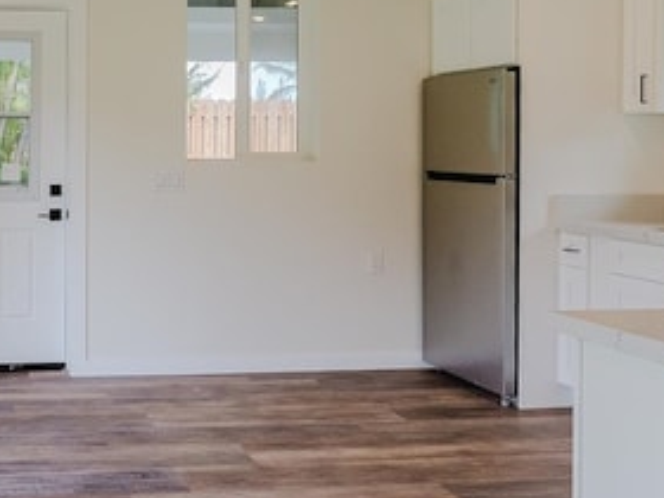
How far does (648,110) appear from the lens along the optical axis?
272 inches

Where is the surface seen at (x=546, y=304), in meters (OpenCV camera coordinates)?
(1.03, 0.27, 7.04)

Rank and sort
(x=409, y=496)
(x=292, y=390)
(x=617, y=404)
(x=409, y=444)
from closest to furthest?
(x=617, y=404) → (x=409, y=496) → (x=409, y=444) → (x=292, y=390)

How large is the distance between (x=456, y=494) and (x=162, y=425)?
181 cm

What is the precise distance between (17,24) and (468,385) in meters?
3.06

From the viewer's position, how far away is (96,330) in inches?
314

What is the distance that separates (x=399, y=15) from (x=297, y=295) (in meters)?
1.64

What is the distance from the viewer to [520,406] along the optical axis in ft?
22.8

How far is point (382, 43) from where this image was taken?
812 centimetres

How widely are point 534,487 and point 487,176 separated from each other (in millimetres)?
2247

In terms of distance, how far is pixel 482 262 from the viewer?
7227mm

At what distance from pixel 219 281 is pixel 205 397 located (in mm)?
981

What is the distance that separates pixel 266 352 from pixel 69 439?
2.12m

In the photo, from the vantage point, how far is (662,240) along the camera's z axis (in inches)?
235

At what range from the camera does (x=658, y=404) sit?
256 cm

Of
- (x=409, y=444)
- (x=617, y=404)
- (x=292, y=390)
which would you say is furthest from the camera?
(x=292, y=390)

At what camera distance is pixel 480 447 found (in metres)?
6.02

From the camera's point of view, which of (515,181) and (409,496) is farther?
(515,181)

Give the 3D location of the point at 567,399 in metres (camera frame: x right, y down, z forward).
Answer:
(1.13, 0.72, 7.06)

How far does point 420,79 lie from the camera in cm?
817

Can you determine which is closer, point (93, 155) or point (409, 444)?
point (409, 444)

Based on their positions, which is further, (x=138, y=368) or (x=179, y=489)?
(x=138, y=368)

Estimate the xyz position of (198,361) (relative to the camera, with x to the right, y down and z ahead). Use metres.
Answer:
(-0.73, 0.61, 8.06)
